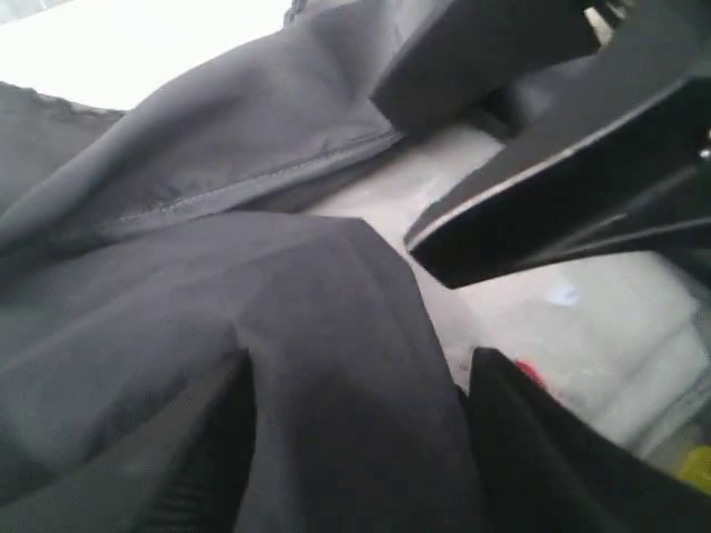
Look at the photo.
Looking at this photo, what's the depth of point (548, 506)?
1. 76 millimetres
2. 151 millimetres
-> 1
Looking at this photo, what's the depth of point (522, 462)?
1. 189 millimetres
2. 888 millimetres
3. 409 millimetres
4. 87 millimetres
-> 4
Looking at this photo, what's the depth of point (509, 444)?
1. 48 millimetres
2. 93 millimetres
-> 2
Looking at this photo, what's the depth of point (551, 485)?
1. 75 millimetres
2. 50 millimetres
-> 1
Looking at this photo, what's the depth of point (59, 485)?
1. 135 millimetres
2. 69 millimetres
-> 2
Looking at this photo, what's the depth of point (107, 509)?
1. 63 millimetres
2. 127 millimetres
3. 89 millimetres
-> 1
